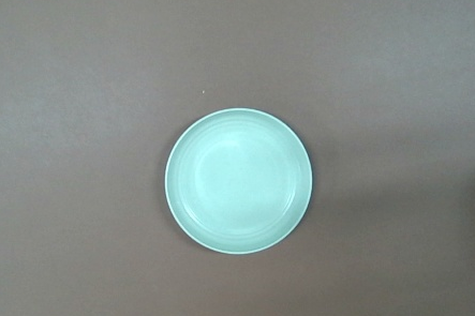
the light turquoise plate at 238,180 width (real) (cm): 18.4
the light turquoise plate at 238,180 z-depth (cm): 53.8
